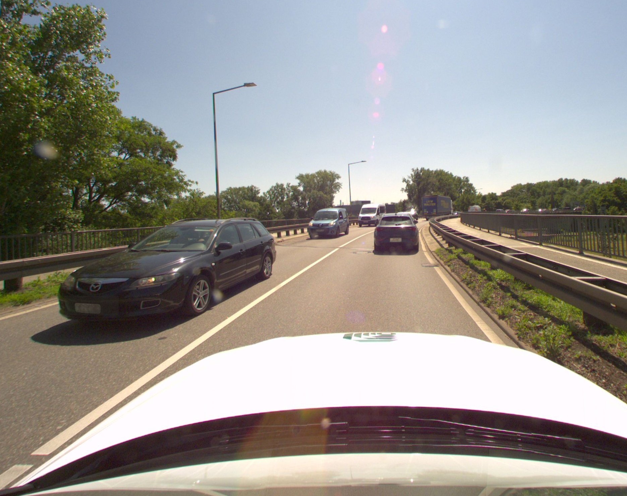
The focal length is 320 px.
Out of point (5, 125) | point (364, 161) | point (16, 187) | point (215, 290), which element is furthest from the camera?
point (364, 161)

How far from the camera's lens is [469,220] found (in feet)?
75.3

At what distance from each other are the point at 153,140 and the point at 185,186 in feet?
11.5

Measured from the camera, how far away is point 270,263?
8.19 metres

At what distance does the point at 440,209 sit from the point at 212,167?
41.5 meters

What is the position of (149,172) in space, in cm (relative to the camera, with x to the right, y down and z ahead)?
(-755, -360, 1646)

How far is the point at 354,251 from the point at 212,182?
10.1 metres

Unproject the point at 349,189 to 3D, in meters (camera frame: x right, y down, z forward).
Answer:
(5.42, -8.12, 45.29)

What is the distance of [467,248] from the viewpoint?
24.3ft

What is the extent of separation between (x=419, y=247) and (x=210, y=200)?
1258 centimetres

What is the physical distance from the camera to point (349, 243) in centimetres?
1560

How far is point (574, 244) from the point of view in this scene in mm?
7677

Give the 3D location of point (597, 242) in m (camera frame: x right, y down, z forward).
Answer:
(6.65, -0.08, 6.68)

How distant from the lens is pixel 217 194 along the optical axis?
19367 mm

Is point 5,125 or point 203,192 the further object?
point 203,192

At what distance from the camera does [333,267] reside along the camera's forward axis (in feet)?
30.6

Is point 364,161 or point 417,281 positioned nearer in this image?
point 417,281

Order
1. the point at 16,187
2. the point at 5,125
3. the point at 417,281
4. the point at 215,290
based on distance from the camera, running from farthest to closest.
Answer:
the point at 16,187
the point at 5,125
the point at 417,281
the point at 215,290

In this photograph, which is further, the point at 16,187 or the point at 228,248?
the point at 16,187

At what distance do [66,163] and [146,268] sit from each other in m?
7.93

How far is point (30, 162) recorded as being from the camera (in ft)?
32.9

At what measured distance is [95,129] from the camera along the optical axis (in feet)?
36.4

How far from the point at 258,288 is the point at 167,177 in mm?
13688
